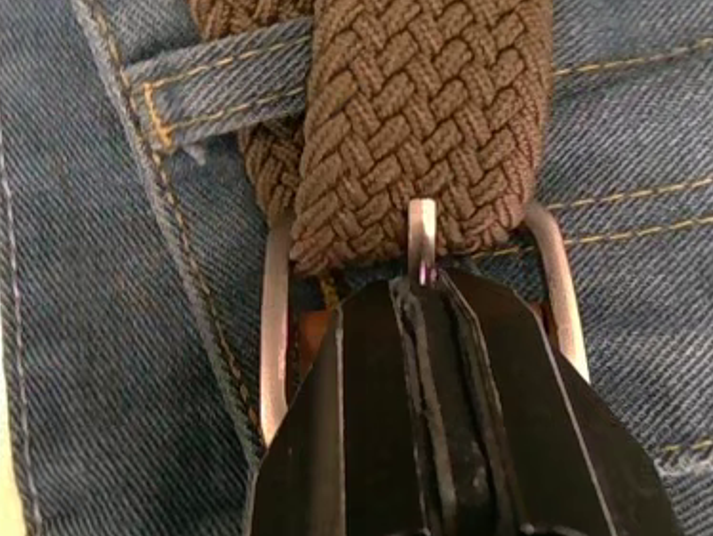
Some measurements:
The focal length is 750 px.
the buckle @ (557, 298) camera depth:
8.9 centimeters
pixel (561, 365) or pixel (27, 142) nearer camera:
pixel (561, 365)
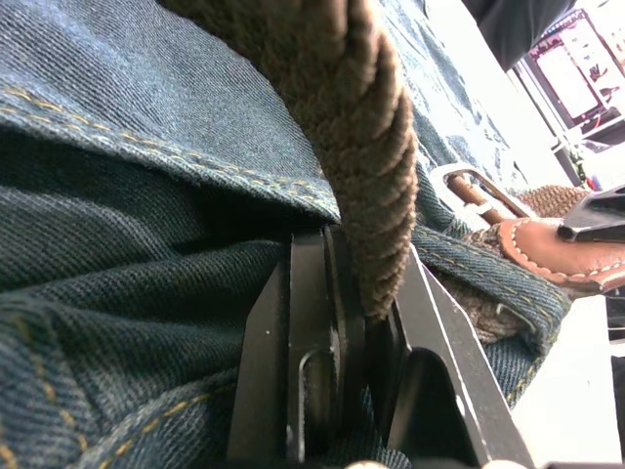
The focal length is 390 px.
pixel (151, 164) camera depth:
7.6 centimeters
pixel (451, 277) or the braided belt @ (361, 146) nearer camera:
the braided belt @ (361, 146)
